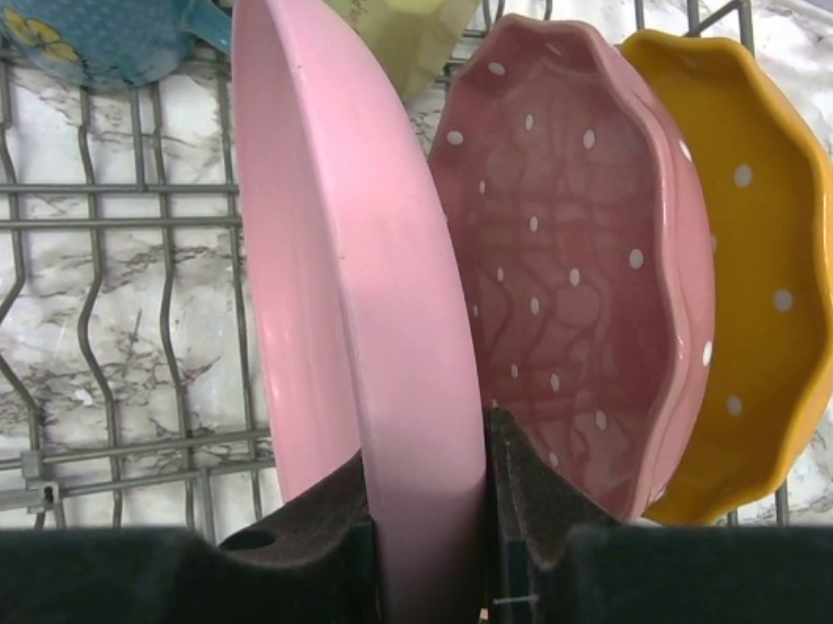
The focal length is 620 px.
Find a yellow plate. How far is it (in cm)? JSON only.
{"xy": [767, 174], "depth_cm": 19.5}
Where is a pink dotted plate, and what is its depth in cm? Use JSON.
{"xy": [562, 166], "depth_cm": 21.5}
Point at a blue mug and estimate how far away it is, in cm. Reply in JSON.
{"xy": [105, 25], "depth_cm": 22.3}
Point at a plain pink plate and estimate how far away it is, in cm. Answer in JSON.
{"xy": [360, 308], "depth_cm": 8.4}
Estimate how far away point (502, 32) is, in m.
0.217
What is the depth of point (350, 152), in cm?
8.9
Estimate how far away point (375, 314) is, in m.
0.085
